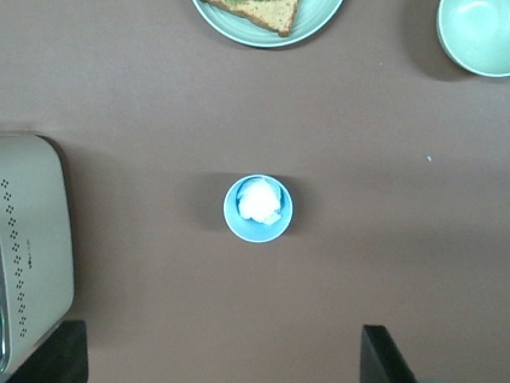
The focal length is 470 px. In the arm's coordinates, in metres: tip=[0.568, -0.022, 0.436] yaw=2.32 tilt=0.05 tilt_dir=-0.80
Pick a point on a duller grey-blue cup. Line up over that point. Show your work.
Duller grey-blue cup: pixel (258, 210)
Where the gripper would land: (261, 195)
Offset right in the picture: about -0.004 m
Offset up in the picture: about -0.018 m
Picture right, in the arm's axes = (cos(yaw), sin(yaw)) = (cos(2.32), sin(2.32)) = (-0.681, 0.732)
Picture up, in the arm's axes = (-sin(yaw), cos(yaw)) = (-0.732, -0.681)
Move = offset right * picture right + offset up * picture up = -0.004 * (-0.681, 0.732) + (-0.018) * (-0.732, -0.681) = (0.016, 0.009) m
Goal = tip + move = (0.568, -0.022) + (0.016, 0.009) = (0.584, -0.013) m
Length of the move = sqrt(0.016^2 + 0.009^2) = 0.018 m
Lined up before moving (within 0.02 m)? 0.018 < 0.02, so yes
